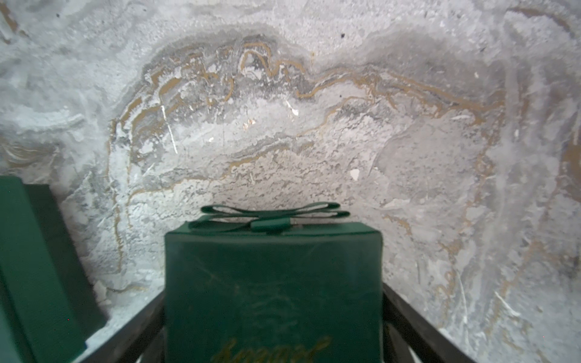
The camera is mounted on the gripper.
tool tip to the small white scrap at (x=513, y=313) ... 131 millimetres.
